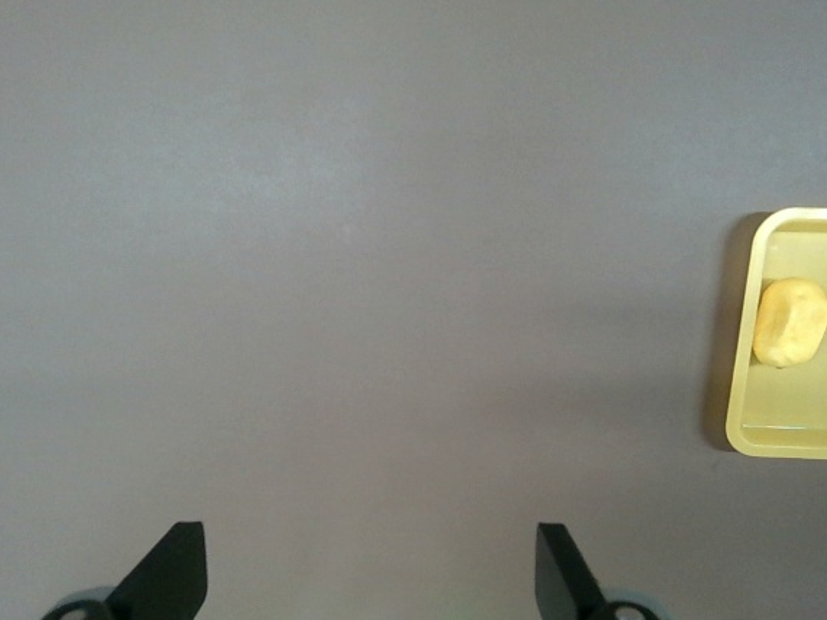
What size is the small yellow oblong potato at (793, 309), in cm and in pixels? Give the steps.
Actual size ≈ 9.1 cm
Opposite edges: (783, 366), (800, 278)
Size in the image = √((800 − 783)² + (366 − 278)²) = 90 px
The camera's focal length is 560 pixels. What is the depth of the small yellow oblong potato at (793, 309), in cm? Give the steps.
Depth = focal length × actual size / size in the image = 560 × 9.1 / 90 = 56.6 cm
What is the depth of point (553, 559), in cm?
13.1
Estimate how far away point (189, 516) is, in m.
0.689
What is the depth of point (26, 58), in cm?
59.4
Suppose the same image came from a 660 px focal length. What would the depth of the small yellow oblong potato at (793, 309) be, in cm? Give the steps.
Depth = focal length × actual size / size in the image = 660 × 9.1 / 90 = 66.7 cm
